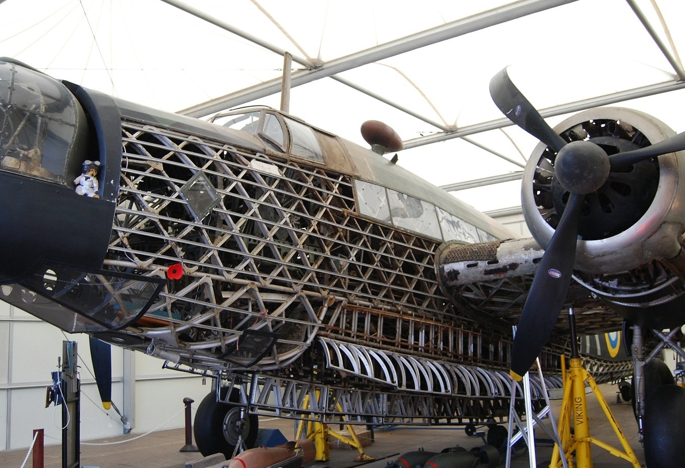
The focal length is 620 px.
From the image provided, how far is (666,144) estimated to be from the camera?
5867 mm

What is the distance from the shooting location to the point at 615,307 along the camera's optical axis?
23.0 ft

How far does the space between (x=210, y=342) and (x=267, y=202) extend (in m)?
1.55

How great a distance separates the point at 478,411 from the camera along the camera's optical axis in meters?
9.06

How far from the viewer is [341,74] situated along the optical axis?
56.9ft

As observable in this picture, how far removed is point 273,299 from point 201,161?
1561 millimetres

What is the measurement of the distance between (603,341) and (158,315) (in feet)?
39.1

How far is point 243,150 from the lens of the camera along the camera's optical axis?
6.50 m

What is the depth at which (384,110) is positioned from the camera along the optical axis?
19.5 m

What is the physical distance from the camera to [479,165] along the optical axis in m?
25.8

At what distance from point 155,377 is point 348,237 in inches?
478

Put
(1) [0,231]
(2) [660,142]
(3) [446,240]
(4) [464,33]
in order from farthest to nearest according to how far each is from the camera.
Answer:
(4) [464,33] > (3) [446,240] > (2) [660,142] > (1) [0,231]

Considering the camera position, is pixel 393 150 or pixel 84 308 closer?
pixel 84 308

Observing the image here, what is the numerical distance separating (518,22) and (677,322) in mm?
10030

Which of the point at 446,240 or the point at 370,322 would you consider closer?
the point at 370,322

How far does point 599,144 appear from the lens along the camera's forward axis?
643cm

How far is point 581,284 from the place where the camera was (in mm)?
7070

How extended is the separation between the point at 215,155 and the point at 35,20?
1041 centimetres

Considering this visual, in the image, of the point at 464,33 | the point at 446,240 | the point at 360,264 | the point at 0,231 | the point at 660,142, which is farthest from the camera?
the point at 464,33

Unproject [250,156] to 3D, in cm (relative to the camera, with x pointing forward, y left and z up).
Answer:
(653, 97, 83)

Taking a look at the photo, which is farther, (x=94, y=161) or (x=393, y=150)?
(x=393, y=150)

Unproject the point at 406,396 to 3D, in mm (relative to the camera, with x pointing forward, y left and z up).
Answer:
(7775, -802, -2042)

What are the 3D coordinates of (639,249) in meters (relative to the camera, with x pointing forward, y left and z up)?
(5.91, -2.84, -0.15)
